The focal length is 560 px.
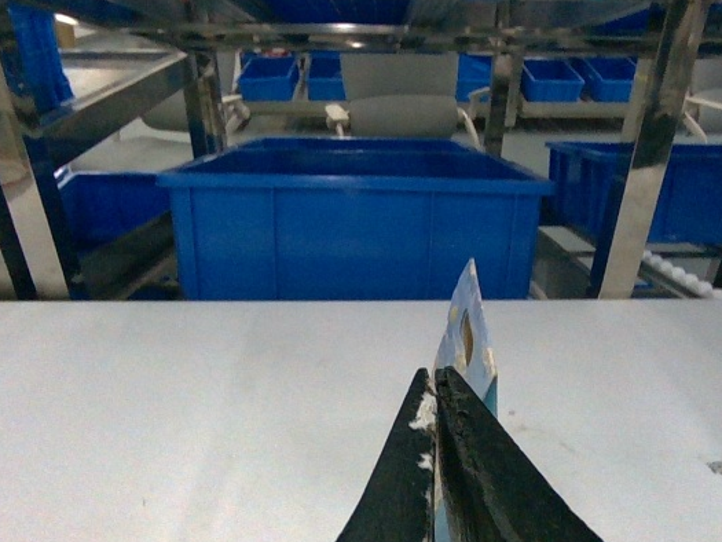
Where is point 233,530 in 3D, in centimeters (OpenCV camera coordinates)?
(-8.5, 17.4, 37.5)

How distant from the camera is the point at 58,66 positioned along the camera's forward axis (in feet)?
2.72

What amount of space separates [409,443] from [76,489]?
1.356 feet

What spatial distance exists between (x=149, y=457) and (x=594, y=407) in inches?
14.59

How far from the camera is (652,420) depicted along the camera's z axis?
0.46 metres

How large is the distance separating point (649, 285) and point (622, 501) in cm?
65.4

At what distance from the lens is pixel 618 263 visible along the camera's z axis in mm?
604

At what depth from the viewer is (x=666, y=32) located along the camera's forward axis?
484 millimetres

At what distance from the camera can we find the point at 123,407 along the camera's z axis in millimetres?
484

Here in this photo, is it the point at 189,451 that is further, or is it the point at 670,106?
the point at 670,106

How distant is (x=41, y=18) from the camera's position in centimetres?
80.6

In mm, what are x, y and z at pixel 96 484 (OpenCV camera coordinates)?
(-191, 156, 411)

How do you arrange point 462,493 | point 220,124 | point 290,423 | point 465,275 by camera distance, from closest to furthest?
point 462,493 → point 465,275 → point 290,423 → point 220,124

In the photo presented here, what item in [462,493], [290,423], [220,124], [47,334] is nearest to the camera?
[462,493]

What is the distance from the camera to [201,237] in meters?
0.68

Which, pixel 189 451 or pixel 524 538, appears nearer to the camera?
pixel 524 538

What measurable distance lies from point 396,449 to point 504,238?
24.38 inches

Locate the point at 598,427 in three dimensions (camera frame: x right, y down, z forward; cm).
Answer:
(20.0, 13.1, 45.7)

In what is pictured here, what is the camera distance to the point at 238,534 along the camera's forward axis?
372 mm

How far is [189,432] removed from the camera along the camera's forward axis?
1.492 feet

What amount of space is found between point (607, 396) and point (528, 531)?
1.567ft

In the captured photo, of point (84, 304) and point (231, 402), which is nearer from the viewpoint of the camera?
point (231, 402)

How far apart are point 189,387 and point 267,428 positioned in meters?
0.10
